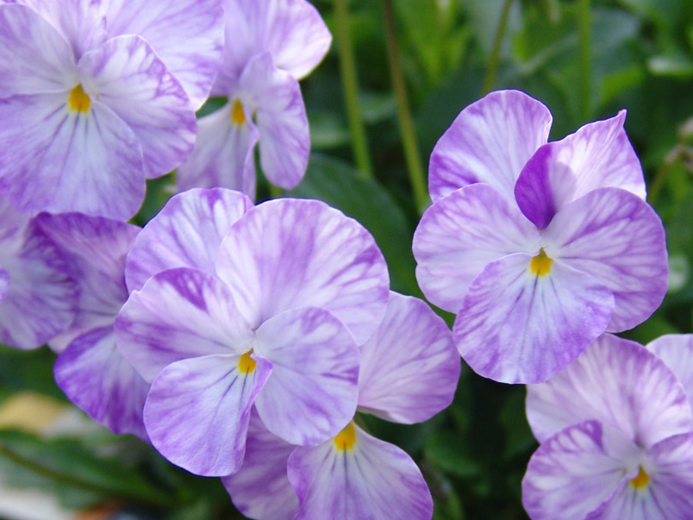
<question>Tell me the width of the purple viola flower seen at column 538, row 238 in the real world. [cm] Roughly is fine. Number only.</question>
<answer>3</answer>
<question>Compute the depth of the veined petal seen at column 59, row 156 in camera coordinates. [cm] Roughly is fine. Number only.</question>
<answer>16</answer>
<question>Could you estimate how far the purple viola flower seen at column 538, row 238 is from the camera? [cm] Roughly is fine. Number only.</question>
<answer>15</answer>
